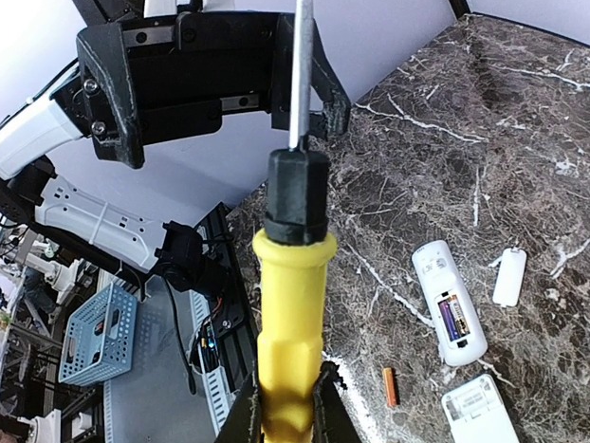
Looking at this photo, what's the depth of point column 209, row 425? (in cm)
That's 41 cm.

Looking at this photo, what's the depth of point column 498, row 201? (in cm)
That's 34 cm.

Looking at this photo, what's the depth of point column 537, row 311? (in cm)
That's 25 cm.

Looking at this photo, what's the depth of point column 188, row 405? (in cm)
That's 45 cm.

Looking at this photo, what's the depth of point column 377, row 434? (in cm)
That's 28 cm.

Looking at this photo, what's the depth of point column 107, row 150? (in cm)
That's 13 cm.

